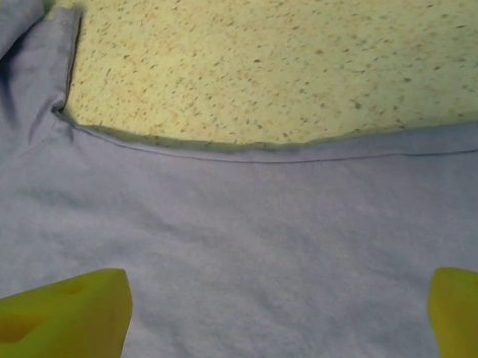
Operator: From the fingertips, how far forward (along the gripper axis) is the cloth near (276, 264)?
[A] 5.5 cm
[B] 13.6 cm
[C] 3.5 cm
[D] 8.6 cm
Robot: D
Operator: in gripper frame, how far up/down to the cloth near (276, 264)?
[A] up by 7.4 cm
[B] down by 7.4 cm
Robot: B
